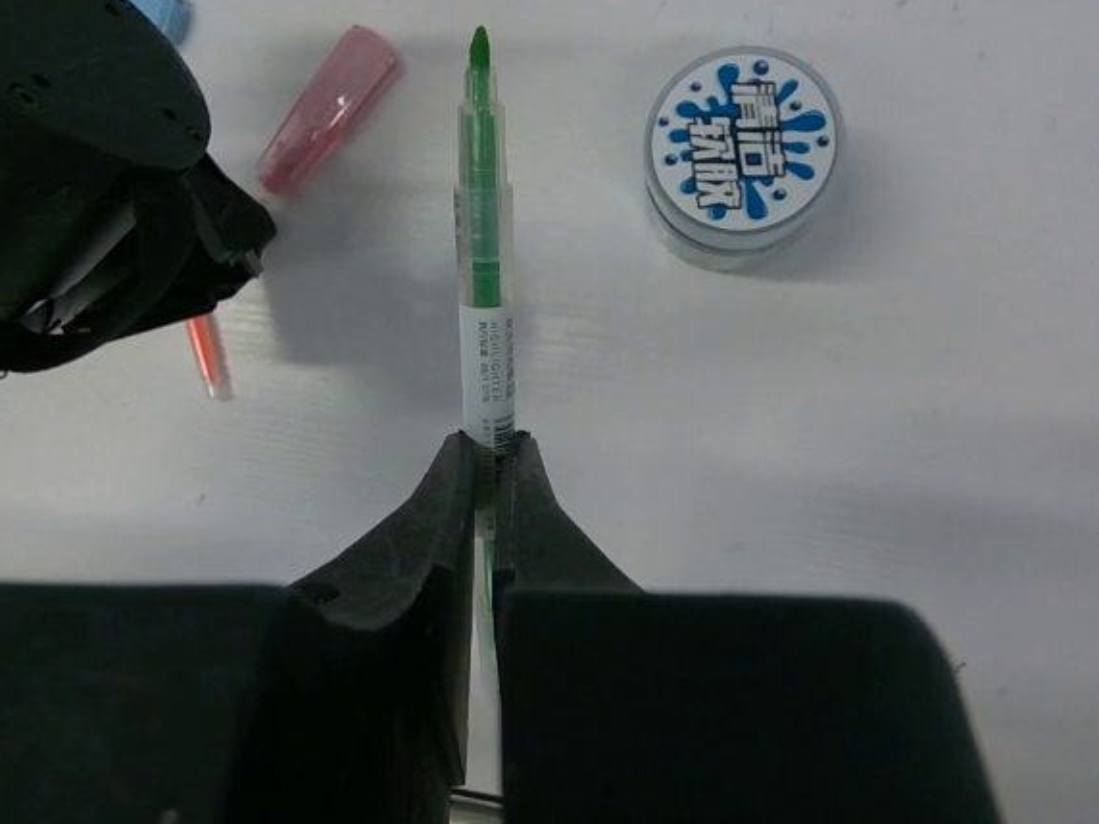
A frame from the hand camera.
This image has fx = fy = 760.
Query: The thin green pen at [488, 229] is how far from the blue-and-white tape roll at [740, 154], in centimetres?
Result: My estimate is 14.6 cm.
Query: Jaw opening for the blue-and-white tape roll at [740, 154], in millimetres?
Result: 61 mm or so.
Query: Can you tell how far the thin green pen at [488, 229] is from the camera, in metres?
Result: It's about 0.127 m away.
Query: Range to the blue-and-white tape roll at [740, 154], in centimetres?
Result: The depth is 24.3 cm.
